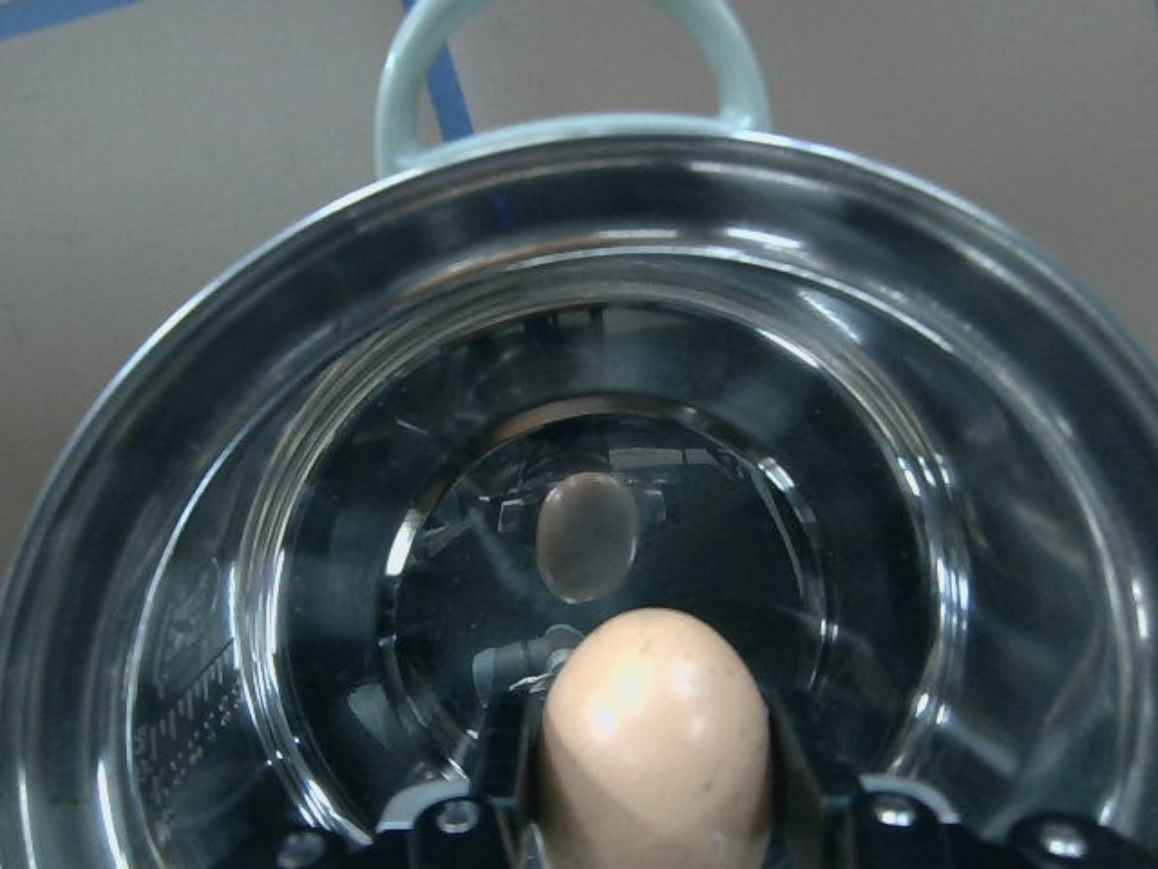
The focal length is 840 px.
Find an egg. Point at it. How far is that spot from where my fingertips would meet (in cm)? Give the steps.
Where the fingertips would meet: at (648, 738), depth ≈ 16.0 cm
Egg: at (654, 768), depth ≈ 13.5 cm
Ahead = object depth - fingertip depth = 13.5 - 16.0 = -2.5 cm
Right of the fingertips ≈ -0.1 cm
Down from the fingertips ≈ -0.4 cm
Total distance = √(ahead² + right² + down²) = √((-2.5)² + (-0.1)² + (-0.4)²) = 2.5 cm
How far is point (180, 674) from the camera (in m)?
0.18
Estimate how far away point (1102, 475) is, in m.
0.17
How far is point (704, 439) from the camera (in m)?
0.24
